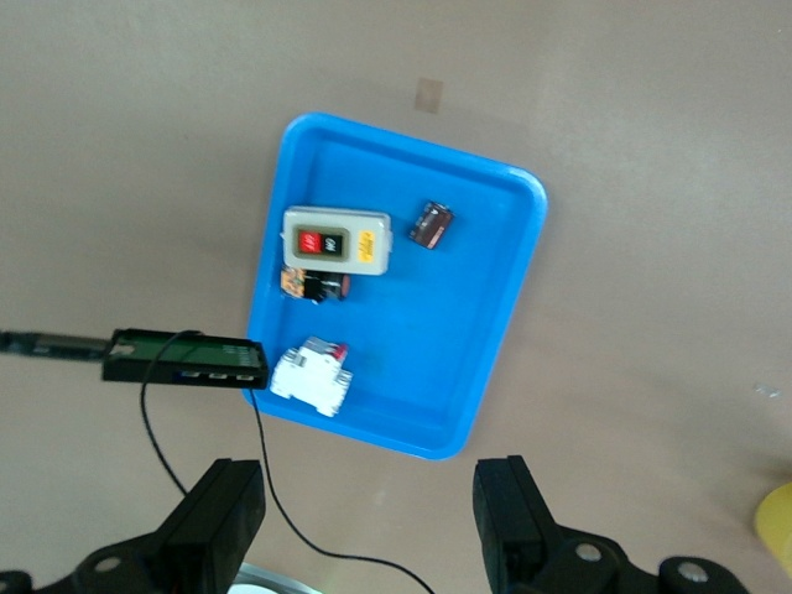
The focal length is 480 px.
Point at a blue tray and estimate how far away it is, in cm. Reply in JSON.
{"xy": [422, 327], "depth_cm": 53.2}
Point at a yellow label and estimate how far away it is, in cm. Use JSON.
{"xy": [364, 238], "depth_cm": 45.7}
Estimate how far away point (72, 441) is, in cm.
62.7
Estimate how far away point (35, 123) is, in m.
0.507
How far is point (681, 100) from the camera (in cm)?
44.1
